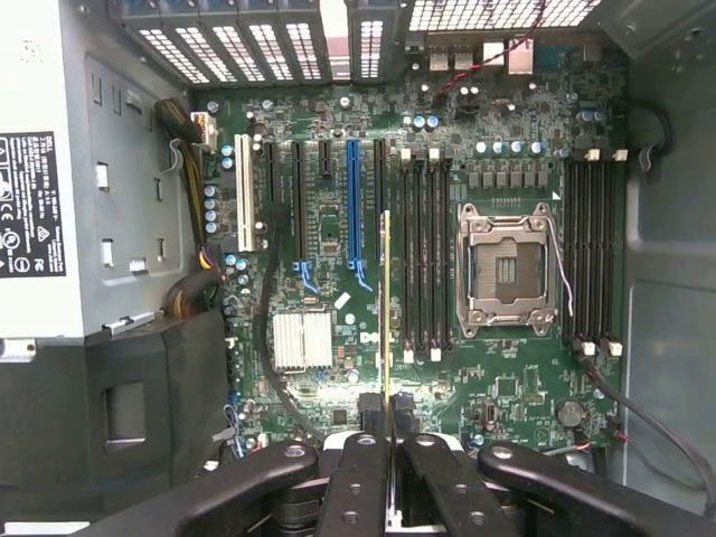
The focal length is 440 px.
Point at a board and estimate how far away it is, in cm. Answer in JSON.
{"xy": [520, 371], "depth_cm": 34.6}
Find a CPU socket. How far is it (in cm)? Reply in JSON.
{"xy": [506, 276], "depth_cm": 33.8}
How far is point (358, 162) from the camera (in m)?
0.333
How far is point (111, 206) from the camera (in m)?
0.228
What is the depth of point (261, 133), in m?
0.335
